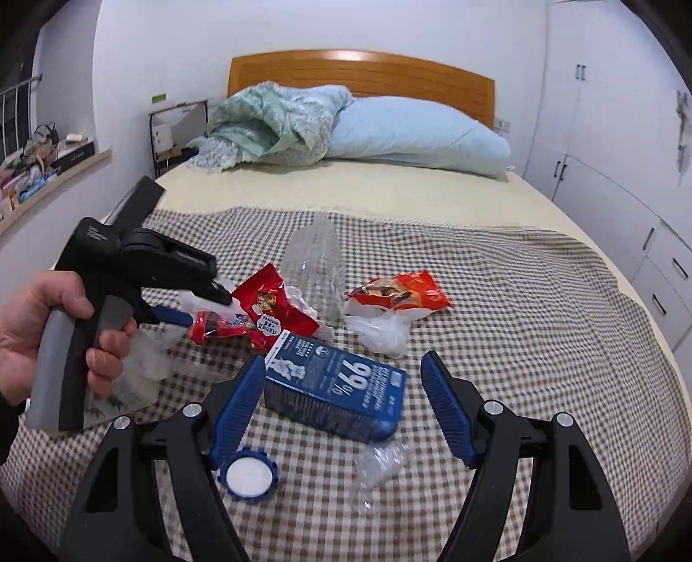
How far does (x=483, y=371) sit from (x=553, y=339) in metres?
0.172

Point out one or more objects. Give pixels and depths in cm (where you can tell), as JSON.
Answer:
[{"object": "checked blanket", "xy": [519, 302], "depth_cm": 40.0}, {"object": "dark blue packet", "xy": [335, 389], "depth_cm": 21.8}, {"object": "clear plastic bottle", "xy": [318, 263]}]

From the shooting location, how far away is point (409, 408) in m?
0.260

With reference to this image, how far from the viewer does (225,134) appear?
2.596 ft

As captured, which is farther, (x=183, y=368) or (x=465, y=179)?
(x=465, y=179)

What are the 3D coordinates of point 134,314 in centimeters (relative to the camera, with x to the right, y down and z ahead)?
(-19.6, 2.5, 19.1)

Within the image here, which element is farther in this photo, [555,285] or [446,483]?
[555,285]

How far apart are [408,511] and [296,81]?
1.866 metres

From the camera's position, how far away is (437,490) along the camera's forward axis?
0.615ft

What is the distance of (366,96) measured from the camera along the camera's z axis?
4.352ft

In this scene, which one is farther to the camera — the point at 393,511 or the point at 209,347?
the point at 209,347

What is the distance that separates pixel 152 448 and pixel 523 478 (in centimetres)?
32.5

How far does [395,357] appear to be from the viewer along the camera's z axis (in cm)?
31.0

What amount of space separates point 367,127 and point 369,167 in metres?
0.182

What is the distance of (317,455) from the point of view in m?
0.214

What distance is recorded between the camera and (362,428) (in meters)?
0.216

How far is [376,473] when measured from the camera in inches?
8.03

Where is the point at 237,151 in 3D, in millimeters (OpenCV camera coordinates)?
(-383, -481, 803)
